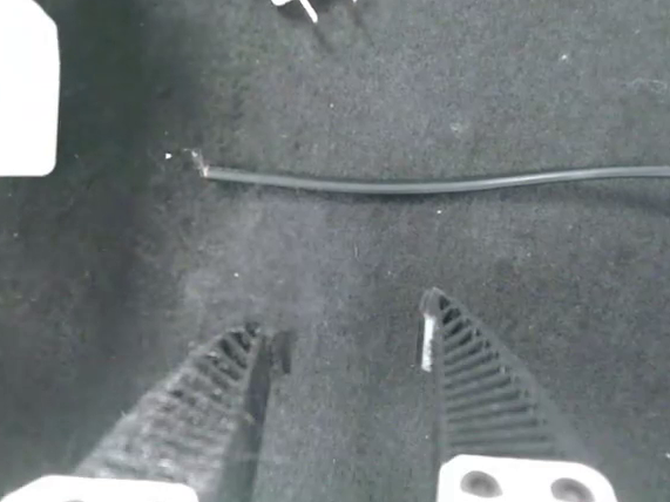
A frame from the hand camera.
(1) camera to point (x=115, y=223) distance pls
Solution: 0.165 m or so.
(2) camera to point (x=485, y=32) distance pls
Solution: 0.158 m or so.
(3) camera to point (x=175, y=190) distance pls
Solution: 0.164 m or so.
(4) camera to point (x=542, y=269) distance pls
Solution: 0.156 m or so.
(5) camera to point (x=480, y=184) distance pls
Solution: 0.156 m or so.
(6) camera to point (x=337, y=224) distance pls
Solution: 0.161 m or so.
